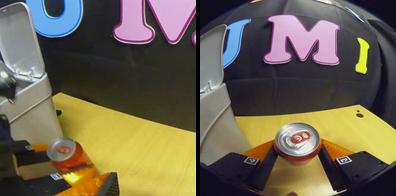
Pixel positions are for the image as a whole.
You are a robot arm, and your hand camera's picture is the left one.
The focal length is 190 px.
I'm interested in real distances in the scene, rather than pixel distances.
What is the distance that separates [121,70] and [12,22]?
1.219 feet

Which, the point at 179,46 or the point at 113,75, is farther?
the point at 113,75

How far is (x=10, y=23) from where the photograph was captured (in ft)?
1.342

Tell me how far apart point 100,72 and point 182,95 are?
0.941ft

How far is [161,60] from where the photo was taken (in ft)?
1.558

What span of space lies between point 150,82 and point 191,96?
0.436ft

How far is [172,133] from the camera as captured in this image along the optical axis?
23.58 inches

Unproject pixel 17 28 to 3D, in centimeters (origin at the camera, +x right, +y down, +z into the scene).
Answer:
(-20.9, -18.2, 40.1)

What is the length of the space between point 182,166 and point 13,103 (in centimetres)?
48.2

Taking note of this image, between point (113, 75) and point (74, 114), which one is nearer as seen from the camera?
point (113, 75)

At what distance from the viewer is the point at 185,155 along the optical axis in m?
0.504

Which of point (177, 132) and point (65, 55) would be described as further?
point (65, 55)

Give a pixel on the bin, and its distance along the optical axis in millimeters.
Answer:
(30, 106), 419 millimeters

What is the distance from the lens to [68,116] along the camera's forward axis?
0.799 m

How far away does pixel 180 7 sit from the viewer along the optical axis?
13.93 inches

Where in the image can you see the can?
(65, 152)

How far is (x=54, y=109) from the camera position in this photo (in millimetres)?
491

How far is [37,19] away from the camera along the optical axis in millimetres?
638

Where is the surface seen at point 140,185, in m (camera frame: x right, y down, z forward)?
(0.098, 0.269, 0.451)
